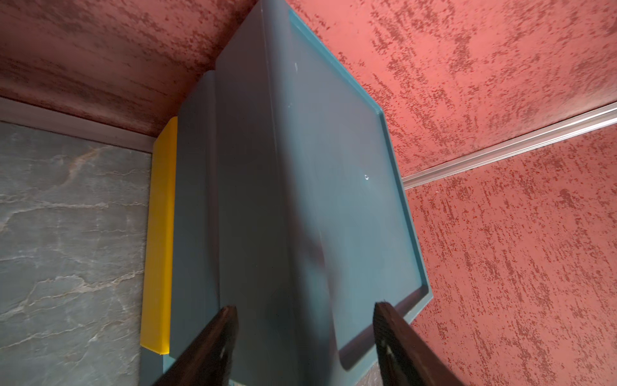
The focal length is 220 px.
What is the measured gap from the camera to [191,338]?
5.38 inches

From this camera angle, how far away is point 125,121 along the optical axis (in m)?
0.261

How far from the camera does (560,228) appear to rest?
0.503m

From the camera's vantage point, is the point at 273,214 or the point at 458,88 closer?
the point at 273,214

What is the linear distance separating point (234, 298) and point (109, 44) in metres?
0.217

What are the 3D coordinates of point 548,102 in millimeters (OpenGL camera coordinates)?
(440, 151, -392)

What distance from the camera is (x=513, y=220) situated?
554mm

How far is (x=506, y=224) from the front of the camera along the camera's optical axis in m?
0.561

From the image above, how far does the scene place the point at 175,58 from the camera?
198mm

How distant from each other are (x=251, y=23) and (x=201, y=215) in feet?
0.408

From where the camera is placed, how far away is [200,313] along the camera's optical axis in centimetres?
13.3

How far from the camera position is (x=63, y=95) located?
0.214 metres

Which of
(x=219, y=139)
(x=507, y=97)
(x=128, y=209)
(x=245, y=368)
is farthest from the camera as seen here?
(x=507, y=97)

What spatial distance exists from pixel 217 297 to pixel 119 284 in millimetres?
161

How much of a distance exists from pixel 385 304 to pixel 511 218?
2.234 feet

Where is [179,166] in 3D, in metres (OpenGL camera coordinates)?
(-0.114, 0.021, -0.195)

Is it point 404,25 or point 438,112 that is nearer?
point 404,25
